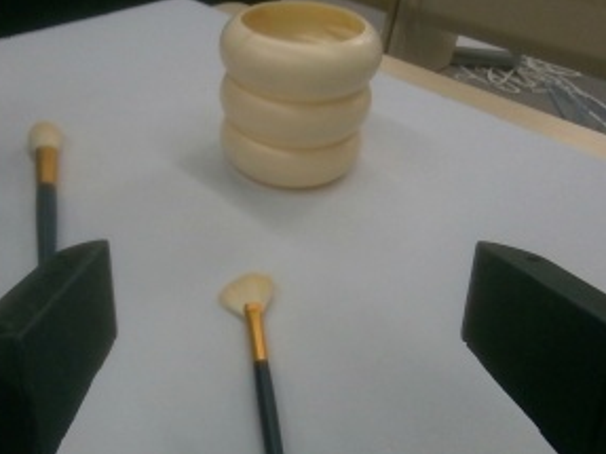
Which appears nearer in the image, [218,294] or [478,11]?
[218,294]

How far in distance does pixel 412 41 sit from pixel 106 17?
1379 mm

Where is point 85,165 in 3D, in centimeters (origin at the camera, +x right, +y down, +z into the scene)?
(-15.7, -4.4, 31.5)

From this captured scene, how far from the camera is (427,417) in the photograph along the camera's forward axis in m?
0.21

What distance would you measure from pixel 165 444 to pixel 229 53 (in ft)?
0.71

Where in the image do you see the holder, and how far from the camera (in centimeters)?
(300, 93), 26.9 centimeters

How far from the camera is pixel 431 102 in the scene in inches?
17.70

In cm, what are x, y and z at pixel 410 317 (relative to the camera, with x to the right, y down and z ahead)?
(5.5, 4.8, 24.8)

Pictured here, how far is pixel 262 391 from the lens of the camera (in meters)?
0.20

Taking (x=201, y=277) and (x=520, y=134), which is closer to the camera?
(x=201, y=277)

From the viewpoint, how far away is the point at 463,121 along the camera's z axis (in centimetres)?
42.6

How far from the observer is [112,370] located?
0.20m

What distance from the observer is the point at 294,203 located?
0.31 meters

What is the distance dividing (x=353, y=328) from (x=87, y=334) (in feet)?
0.57

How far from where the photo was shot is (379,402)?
209mm

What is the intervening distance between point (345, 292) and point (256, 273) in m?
0.05

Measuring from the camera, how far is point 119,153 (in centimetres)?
33.1
